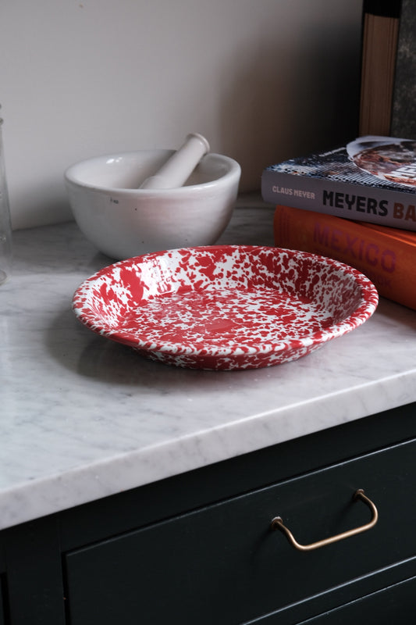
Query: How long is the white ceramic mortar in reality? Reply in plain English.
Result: About 6.4 in.
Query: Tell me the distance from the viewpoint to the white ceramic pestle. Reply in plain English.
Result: I'd estimate 46.7 in.
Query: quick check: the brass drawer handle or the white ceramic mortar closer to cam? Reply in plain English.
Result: The brass drawer handle, I think.
